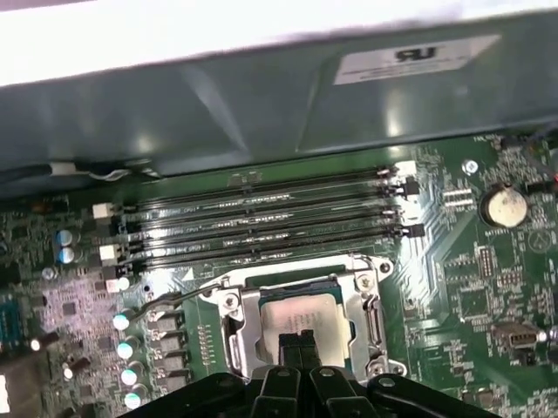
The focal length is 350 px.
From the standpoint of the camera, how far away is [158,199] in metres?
0.181

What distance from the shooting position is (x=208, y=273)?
0.182 metres

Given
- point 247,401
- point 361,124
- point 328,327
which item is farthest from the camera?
point 328,327

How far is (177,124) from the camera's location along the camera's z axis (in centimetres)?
10.1

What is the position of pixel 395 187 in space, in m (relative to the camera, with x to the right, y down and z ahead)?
(0.058, -0.012, 0.170)

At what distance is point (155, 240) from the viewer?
180mm

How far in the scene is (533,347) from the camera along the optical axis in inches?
6.98

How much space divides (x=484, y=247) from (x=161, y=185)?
0.174 meters

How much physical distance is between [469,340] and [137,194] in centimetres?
19.3

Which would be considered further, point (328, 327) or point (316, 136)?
point (328, 327)

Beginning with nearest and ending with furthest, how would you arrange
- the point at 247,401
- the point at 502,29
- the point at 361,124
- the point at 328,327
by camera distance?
1. the point at 502,29
2. the point at 247,401
3. the point at 361,124
4. the point at 328,327

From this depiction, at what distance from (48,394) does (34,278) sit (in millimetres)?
63

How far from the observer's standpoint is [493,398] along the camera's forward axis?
18.3 centimetres

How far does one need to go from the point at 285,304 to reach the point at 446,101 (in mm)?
115

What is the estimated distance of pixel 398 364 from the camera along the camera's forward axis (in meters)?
0.182

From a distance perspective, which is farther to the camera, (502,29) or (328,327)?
(328,327)

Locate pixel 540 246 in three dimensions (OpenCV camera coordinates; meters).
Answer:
(0.141, 0.018, 0.183)

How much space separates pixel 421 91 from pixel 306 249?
104 mm

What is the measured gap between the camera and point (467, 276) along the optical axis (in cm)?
18.3

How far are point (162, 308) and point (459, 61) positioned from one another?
164mm

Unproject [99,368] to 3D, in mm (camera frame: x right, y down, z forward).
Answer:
(-95, 84, 183)

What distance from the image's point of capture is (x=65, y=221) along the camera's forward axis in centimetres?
18.2

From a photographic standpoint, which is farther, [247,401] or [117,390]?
[117,390]
